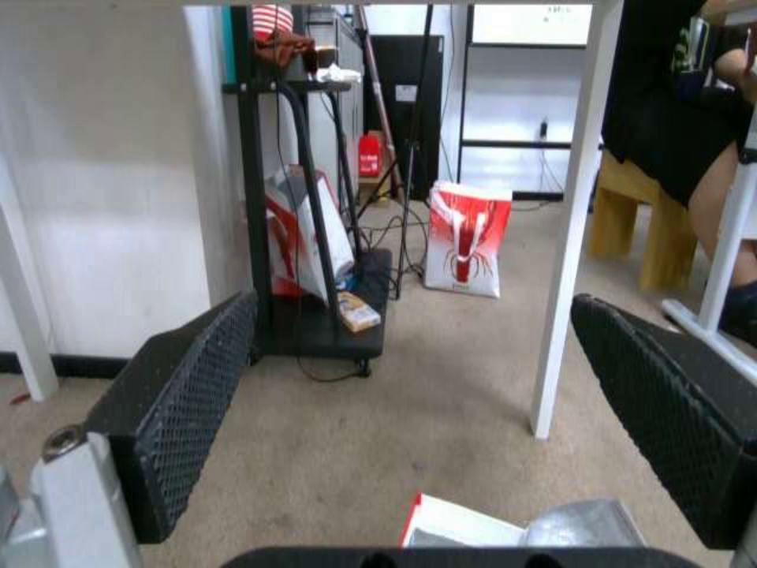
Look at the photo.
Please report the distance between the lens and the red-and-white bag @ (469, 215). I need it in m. The depth is 1.38 m.
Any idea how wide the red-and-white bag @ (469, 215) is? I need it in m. 0.26 m, roughly.
